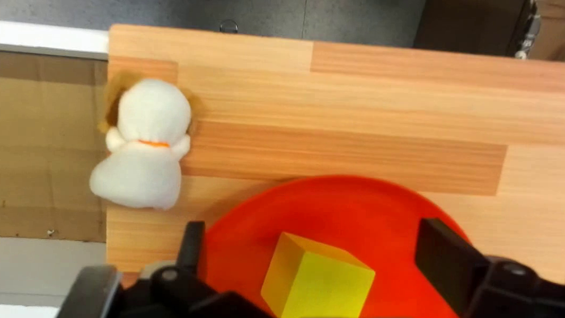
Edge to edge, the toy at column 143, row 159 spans 1.7 in.
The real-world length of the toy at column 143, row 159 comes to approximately 2.8 in.
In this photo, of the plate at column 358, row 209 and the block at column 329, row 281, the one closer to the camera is the block.
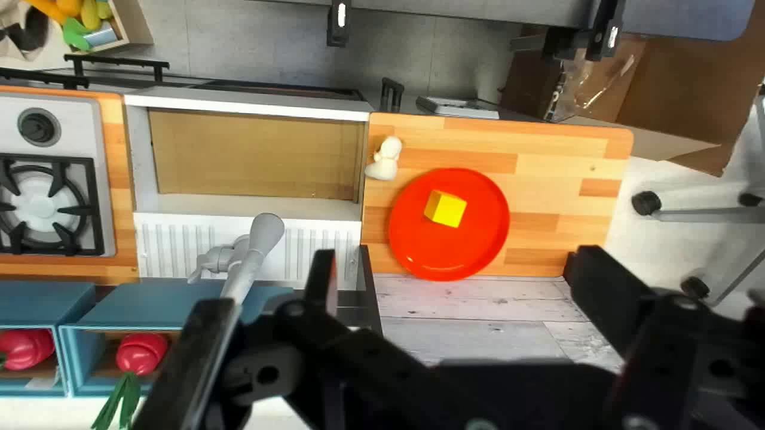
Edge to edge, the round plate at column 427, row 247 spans 7.5 in.
